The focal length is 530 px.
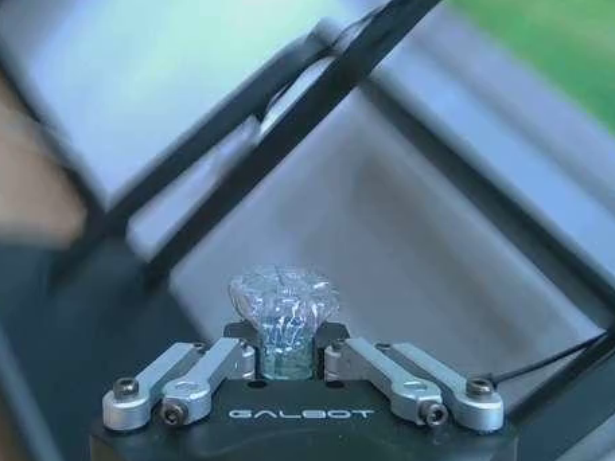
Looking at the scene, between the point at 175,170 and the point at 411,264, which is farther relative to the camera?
the point at 411,264

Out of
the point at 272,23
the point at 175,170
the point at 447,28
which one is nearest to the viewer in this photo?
the point at 175,170

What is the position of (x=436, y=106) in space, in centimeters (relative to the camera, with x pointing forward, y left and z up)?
(87.3, -20.8, 20.2)

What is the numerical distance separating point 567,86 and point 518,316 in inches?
13.61

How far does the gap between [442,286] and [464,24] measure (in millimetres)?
420

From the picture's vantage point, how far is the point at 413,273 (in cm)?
89.1

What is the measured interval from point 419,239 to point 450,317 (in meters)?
0.133

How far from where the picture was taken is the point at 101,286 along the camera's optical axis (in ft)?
2.495

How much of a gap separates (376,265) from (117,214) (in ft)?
1.449

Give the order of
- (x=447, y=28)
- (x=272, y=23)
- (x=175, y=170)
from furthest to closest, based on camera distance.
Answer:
(x=272, y=23)
(x=447, y=28)
(x=175, y=170)

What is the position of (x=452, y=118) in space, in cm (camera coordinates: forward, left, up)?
(86.3, -23.1, 18.0)

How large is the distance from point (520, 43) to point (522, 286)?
1.205 ft

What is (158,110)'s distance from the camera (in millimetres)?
1140

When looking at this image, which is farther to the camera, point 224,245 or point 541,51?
point 224,245

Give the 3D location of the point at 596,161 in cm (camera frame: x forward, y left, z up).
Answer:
(78.4, -41.0, 9.9)

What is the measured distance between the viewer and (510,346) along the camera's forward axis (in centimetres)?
82.2

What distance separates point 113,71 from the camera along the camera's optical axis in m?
1.190

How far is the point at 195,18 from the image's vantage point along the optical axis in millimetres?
1110

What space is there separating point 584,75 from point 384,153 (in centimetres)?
31.2

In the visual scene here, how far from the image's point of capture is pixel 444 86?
0.867m

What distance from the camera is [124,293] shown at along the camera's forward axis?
78.2 cm

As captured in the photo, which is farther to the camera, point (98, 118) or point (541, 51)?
point (98, 118)

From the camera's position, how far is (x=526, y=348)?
2.662 feet
